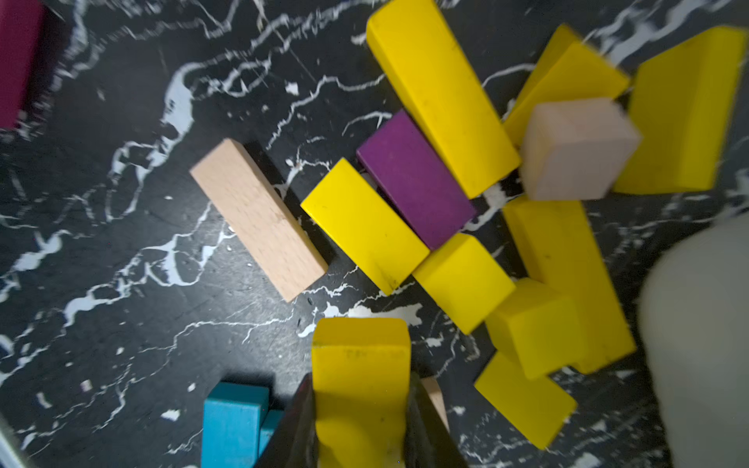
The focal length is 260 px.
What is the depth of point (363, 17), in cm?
12.7
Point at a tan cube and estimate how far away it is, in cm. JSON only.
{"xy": [575, 149], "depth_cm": 10.1}
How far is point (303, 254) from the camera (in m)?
0.125
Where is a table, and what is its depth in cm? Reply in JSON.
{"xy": [162, 344], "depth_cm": 14.3}
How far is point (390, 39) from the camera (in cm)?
11.6
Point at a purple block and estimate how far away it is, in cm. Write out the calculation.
Location: (413, 178)
Endpoints: (378, 130), (456, 232)
Size in the image = √((456 − 378)² + (232 − 130)²) = 128 px
True size ≈ 5.8 cm
Depth = focal length × true size / size in the image = 260 × 5.8 / 128 = 11.8 cm
